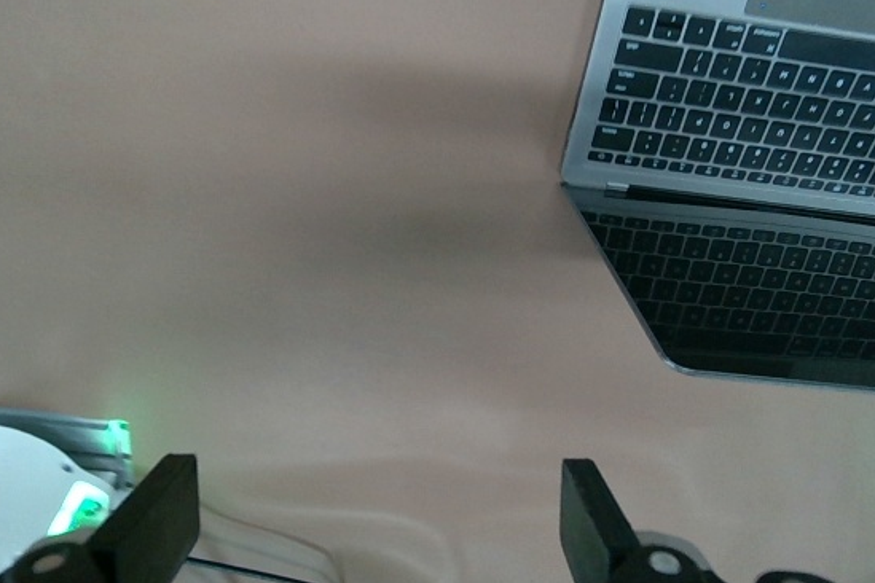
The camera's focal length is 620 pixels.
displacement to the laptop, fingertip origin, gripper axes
231 mm to the right / 85 mm up / 267 mm forward.
